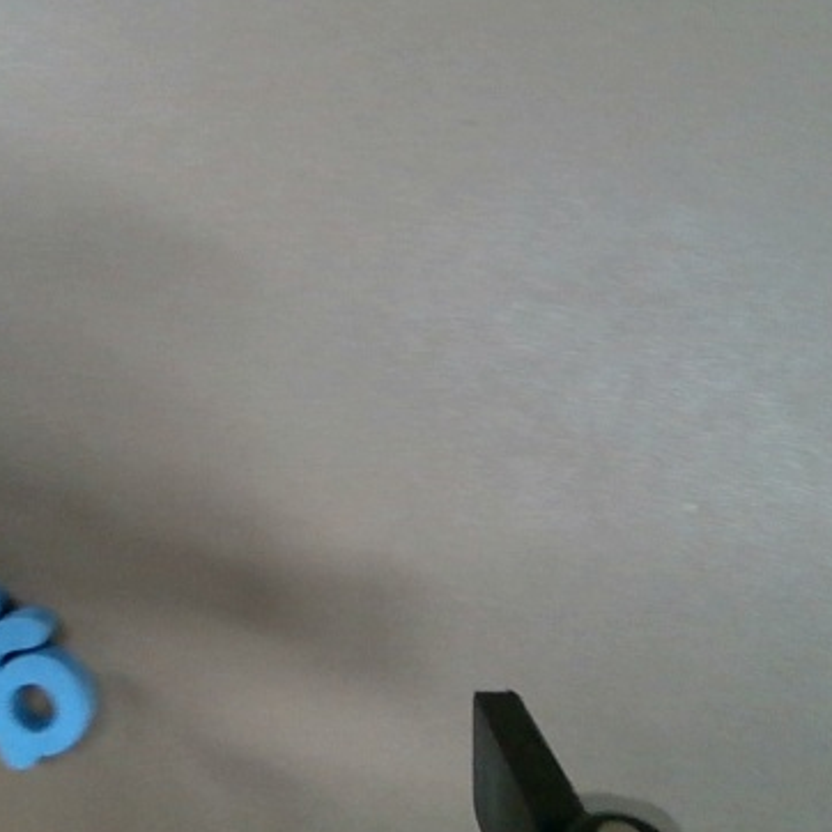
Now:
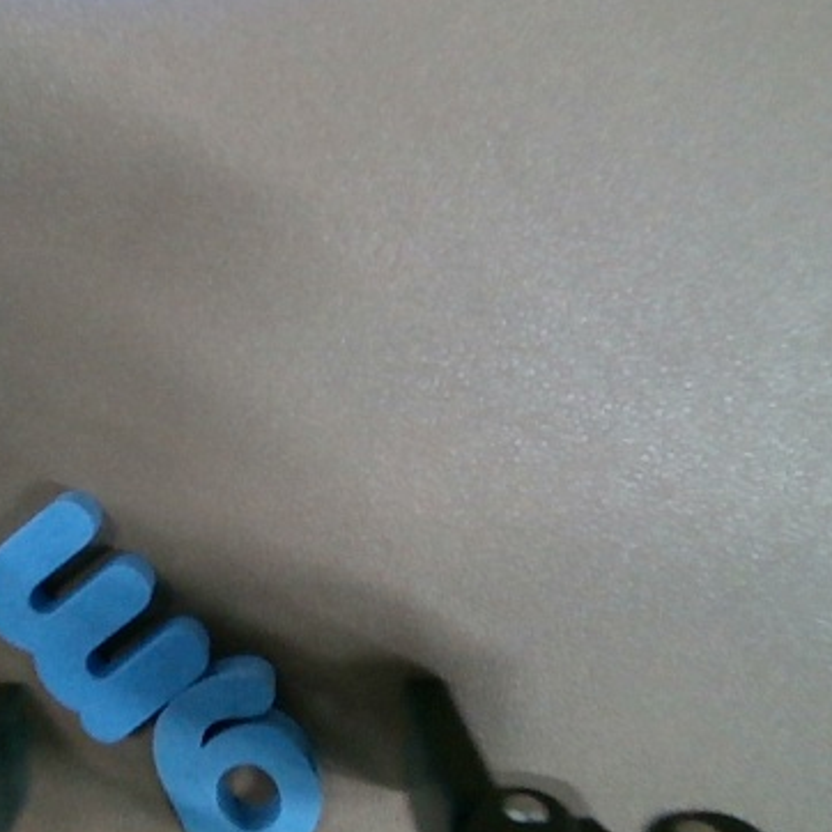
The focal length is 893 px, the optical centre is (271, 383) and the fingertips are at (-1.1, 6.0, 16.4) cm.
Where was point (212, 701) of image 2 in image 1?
[3, 639]
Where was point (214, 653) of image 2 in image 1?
[5, 602]
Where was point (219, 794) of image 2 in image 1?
[10, 707]
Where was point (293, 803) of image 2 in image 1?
[68, 709]
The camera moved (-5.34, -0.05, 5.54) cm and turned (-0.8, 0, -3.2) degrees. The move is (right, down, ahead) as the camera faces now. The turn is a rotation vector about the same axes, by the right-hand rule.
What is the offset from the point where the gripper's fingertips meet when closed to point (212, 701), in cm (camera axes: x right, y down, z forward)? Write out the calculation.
Match in image 1: (3, 639)
Lens distortion: small
Corrected for the turn = (3, 639) rotated by (0.8, 0, 3.2) degrees = (-9, 610)
Disparity in x = -9 - 212 = -221 px
Pixels from centre = -9 - 271 = -280 px
Depth = (focal length × move right - pixels from centre × move ahead) / disparity = (893 × (-5.34) - (-280) × 5.54) / (-221) = (-4768.62 - (-1551.2)) / (-221) = -3217.42 / (-221) = 14.6 cm
Right of the camera = (x - centre x) × depth / focal length = (212 - 271) × 14.6 / 893 = -1.0 cm
Down from the camera = (y - centre y) × depth / focal length = (701 - 383) × 14.6 / 893 = 5.2 cm
Offset = (right, down, depth) - fingertips = (-1.0, 5.2, 14.6) - (-1.1, 6.0, 16.4) = (0.1, -0.8, -1.8) cm
Between the fingers? yes
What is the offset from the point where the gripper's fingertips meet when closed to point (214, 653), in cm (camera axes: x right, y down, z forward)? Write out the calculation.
Match in image 1: (5, 602)
Lens distortion: small
Corrected for the turn = (5, 602) rotated by (0.8, 0, 3.2) degrees = (-6, 574)
Disparity in x = -6 - 214 = -220 px
Pixels from centre = -6 - 271 = -277 px
Depth = (focal length × move right - pixels from centre × move ahead) / disparity = (893 × (-5.34) - (-277) × 5.54) / (-220) = (-4768.62 - (-1534.58)) / (-220) = -3234.04 / (-220) = 14.7 cm
Right of the camera = (x - centre x) × depth / focal length = (214 - 271) × 14.7 / 893 = -0.9 cm
Down from the camera = (y - centre y) × depth / focal length = (653 - 383) × 14.7 / 893 = 4.4 cm
Offset = (right, down, depth) - fingertips = (-0.9, 4.4, 14.7) - (-1.1, 6.0, 16.4) = (0.2, -1.6, -1.7) cm
Between the fingers? maybe
